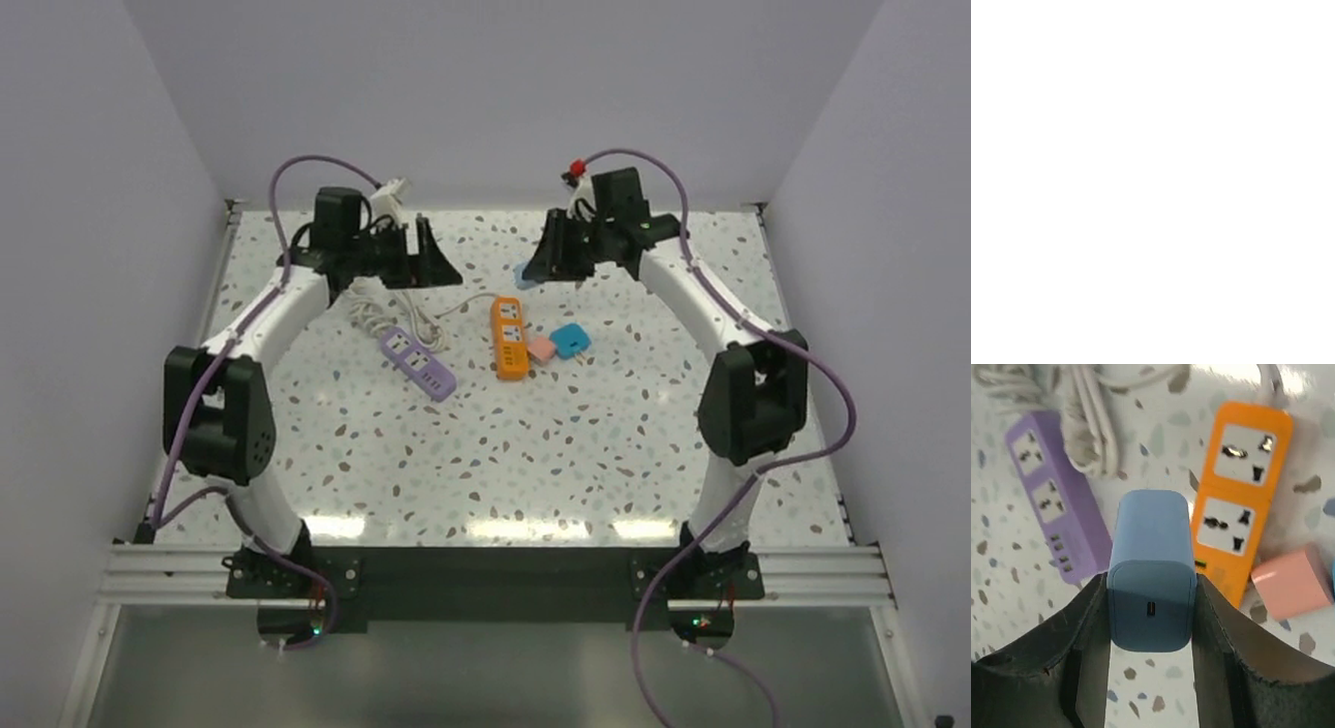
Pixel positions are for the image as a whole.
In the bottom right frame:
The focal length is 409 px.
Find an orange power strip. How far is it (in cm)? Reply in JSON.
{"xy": [1236, 500], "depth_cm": 27.1}
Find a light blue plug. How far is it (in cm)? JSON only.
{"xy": [1150, 561], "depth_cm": 12.0}
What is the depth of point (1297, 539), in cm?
28.7
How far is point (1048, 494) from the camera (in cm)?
37.2
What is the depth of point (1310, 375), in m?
0.26
